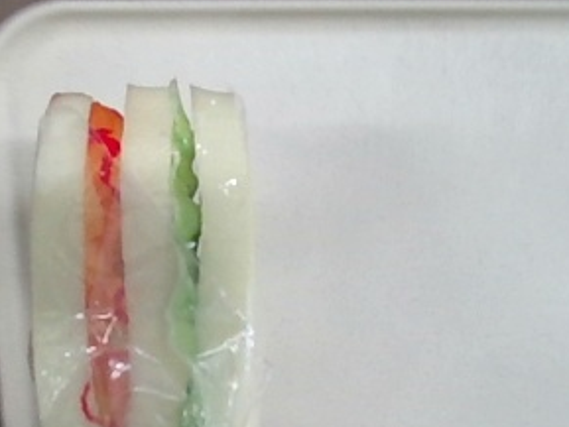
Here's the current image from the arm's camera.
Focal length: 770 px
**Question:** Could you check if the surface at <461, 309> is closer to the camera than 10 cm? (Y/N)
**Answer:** N

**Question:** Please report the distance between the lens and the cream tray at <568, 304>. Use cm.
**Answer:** 31.0 cm.

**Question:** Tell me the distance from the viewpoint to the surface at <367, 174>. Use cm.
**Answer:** 29.4 cm.

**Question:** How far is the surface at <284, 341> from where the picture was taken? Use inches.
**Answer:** The depth is 11.7 in.

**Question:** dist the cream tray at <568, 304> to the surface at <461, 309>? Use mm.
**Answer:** The distance is about 44 mm.

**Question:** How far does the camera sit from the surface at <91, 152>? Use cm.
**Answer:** Approximately 15.2 cm.

